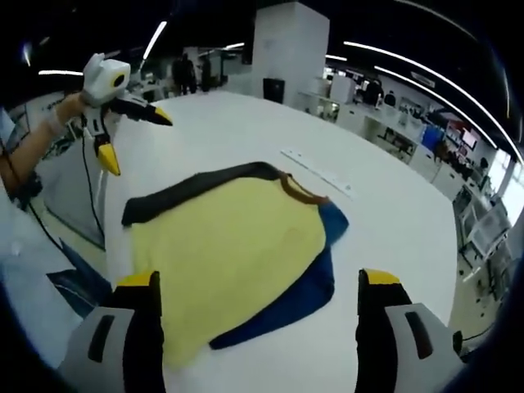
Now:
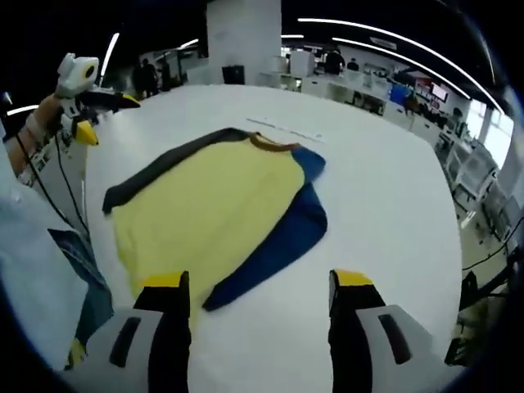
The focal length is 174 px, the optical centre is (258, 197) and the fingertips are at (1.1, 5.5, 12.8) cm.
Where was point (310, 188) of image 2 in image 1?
[328, 253]
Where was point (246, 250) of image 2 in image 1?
[256, 307]
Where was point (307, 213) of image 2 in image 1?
[318, 281]
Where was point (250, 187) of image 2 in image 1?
[272, 241]
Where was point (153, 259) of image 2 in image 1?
[169, 291]
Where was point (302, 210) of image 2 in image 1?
[315, 277]
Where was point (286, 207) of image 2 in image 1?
[301, 271]
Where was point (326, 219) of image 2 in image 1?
[333, 289]
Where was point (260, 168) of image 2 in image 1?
[286, 219]
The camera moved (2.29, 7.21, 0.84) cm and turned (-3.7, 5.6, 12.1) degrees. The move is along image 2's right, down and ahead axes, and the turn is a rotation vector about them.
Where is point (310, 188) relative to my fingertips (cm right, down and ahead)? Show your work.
In image 1: (328, 253)
Lens distortion: too large to triangulate
Estimated depth ≈ 29.1 cm
Right of the camera ≈ 9.0 cm
Down from the camera ≈ -1.5 cm
From the fingertips = (right, down, depth) - fingertips = (9.0, -1.5, 29.1) - (1.1, 5.5, 12.8) = (7.9, -7.0, 16.3) cm
Between the fingers? no
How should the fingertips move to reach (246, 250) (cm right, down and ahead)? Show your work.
In image 1: (256, 307)
Lens distortion: too large to triangulate
Estimated depth ≈ 21.3 cm
Right of the camera ≈ -1.5 cm
Down from the camera ≈ 6.8 cm
From the fingertips = (right, down, depth) - fingertips = (-1.5, 6.8, 21.3) - (1.1, 5.5, 12.8) = (-2.6, 1.3, 8.5) cm
Between the fingers? no
